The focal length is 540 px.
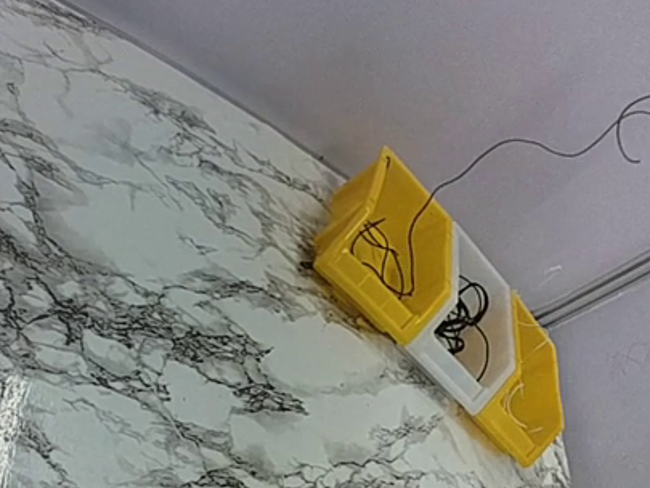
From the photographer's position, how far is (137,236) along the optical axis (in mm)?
376

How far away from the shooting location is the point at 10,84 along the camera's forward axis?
0.359 meters

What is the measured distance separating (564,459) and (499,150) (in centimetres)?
46.9

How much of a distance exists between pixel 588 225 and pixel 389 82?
0.410 meters

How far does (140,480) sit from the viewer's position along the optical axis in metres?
0.277

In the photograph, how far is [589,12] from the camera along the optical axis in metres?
0.519

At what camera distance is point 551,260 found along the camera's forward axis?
0.838 meters

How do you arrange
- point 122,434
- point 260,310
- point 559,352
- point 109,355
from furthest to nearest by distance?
point 559,352, point 260,310, point 109,355, point 122,434

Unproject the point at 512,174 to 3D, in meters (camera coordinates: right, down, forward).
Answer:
(0.252, -0.097, 0.698)

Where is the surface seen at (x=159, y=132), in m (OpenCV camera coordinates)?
(-0.142, -0.100, 0.453)

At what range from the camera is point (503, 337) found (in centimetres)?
57.6

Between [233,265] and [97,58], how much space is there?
23.1 centimetres

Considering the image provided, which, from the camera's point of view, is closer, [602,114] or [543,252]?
[602,114]

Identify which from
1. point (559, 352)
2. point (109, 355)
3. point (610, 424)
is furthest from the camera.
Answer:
point (559, 352)

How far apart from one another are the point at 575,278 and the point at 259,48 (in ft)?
2.136

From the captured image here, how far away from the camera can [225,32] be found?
1.752 ft

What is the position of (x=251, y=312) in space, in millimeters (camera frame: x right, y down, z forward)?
(-58, 53, 419)

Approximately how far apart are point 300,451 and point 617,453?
0.628m

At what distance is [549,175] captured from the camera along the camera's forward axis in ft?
2.306

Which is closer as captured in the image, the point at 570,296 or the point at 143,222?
the point at 143,222

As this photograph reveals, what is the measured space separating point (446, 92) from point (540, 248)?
0.338m

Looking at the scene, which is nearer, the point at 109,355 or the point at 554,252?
the point at 109,355

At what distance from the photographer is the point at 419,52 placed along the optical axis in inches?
22.19
